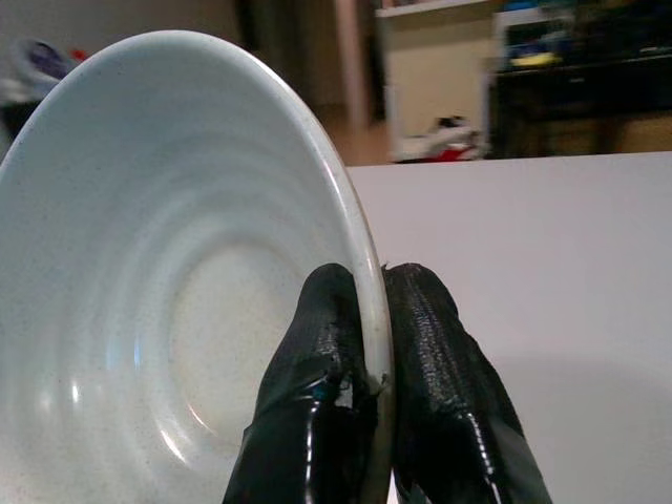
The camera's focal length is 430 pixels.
Give me the range from the camera to the spot at [224, 322]. Answer in cm. Use a full sentence. Answer: The camera's distance to the spot at [224, 322] comes out to 13.7 cm.
What's the depth of the spot at [389, 412] in this frame in cm? Use a full sentence. Answer: The photo places the spot at [389, 412] at a depth of 6.4 cm.
The spot at [224, 322] from the spot at [223, 374], distance in cm? Use a full sentence. Answer: Measured in 3D, the distance from the spot at [224, 322] to the spot at [223, 374] is 1.7 cm.
Does the gap between the lens and the spot at [219, 206] exceed 20 cm? (yes/no) Answer: No.
Estimate depth: the spot at [322, 336]. Answer in cm. Use a full sentence. Answer: From the viewpoint of this photo, the spot at [322, 336] is 6.7 cm away.
Need depth of the spot at [165, 447] from the camera. Answer in cm. Use a full sentence. Answer: By my estimate, the spot at [165, 447] is 13.8 cm from the camera.
Who's farther from the camera here, the spot at [223, 374] or the spot at [405, 329]? Use a full sentence. Answer: In this photo, of the spot at [223, 374] and the spot at [405, 329], the more distant one is the spot at [223, 374].
